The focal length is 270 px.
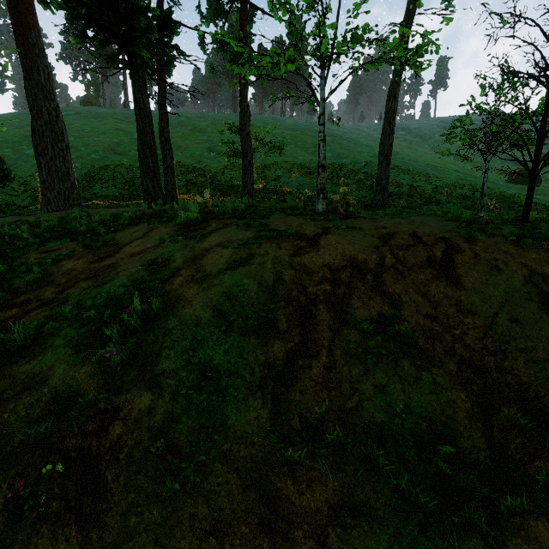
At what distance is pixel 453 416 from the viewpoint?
10.4ft

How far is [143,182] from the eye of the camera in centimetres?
1286

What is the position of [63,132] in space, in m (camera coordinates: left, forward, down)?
(14.09, 18.36, -9.50)

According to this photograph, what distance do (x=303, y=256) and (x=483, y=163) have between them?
8051cm

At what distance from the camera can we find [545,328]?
141 inches

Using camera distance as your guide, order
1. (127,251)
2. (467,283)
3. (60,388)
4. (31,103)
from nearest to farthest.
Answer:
(60,388) → (467,283) → (127,251) → (31,103)

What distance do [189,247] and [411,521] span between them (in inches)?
188

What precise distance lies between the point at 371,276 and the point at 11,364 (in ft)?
16.1

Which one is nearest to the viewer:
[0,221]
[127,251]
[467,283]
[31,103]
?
[467,283]

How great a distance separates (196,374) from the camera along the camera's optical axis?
3.09 meters

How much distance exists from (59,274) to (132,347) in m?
3.63

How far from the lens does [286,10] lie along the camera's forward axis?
640 cm

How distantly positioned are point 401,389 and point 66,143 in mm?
24074

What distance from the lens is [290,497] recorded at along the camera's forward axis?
2758 millimetres

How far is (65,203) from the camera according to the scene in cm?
1877

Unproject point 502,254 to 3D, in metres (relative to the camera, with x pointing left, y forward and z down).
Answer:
(-3.75, 4.52, -0.33)

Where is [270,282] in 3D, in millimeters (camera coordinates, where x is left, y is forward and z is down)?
(56, 3951, 117)

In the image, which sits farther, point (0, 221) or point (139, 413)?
point (0, 221)

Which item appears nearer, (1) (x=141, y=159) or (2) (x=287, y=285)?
(2) (x=287, y=285)

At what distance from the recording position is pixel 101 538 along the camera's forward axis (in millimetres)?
2432

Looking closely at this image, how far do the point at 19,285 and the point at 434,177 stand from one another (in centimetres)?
3563

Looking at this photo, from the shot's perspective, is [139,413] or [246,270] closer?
[139,413]

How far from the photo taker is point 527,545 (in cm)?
259
